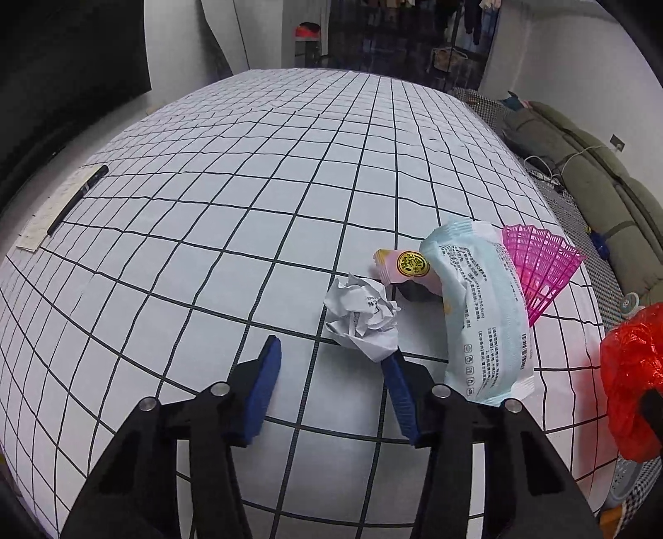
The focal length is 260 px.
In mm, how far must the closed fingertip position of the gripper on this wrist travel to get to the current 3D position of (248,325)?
47

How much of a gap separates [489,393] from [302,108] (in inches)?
17.87

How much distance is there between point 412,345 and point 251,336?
3.50 inches

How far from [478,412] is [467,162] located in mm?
333

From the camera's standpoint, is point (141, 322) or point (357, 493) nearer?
point (357, 493)

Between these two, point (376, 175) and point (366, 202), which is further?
point (376, 175)

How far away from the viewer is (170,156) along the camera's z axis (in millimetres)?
253

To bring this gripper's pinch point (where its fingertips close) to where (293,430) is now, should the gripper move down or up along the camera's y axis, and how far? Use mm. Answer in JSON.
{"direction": "down", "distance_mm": 38}

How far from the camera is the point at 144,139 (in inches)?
12.03

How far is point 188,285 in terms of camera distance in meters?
0.146

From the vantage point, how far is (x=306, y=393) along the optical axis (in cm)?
11.6

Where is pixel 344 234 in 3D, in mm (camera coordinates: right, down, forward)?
(9, -31, 182)

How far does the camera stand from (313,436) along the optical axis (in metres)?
0.103

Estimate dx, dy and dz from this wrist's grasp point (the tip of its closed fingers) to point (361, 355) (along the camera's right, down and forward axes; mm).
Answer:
(16, 6, -1)

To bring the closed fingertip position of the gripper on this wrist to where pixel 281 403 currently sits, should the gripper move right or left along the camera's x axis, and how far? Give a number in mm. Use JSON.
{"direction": "left", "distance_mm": 24}

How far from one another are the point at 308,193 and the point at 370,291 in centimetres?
13.5

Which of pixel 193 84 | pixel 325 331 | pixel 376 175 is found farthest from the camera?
pixel 193 84

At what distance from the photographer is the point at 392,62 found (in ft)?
8.099

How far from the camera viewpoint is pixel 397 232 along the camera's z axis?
18.7cm

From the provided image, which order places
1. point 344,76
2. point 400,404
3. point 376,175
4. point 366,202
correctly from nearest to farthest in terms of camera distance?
point 400,404
point 366,202
point 376,175
point 344,76

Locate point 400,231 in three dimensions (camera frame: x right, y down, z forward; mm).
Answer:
(53, -36, 189)

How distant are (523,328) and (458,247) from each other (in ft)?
0.182

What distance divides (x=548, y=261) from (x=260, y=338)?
168 mm

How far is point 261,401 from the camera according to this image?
0.082 m

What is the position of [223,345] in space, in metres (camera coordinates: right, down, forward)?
(-0.059, 0.037, 0.126)

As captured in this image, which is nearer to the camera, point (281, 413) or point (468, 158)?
point (281, 413)

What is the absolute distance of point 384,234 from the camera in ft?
0.607
